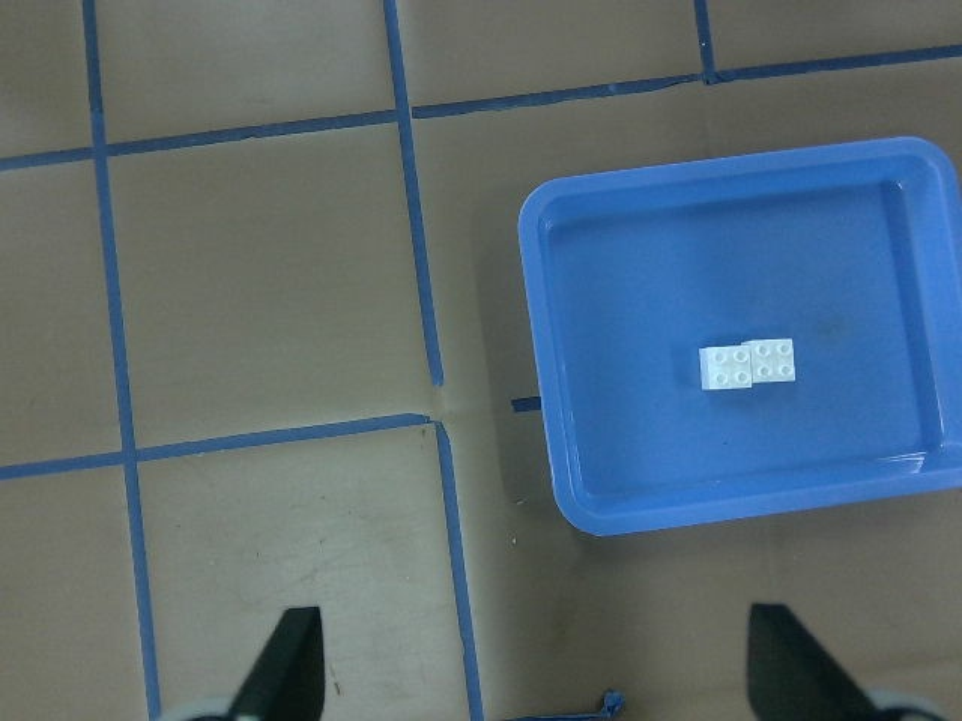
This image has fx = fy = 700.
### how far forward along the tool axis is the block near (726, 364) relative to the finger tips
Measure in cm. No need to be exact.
36 cm.

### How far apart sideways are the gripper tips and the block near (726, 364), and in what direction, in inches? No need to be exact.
7 in to the right.

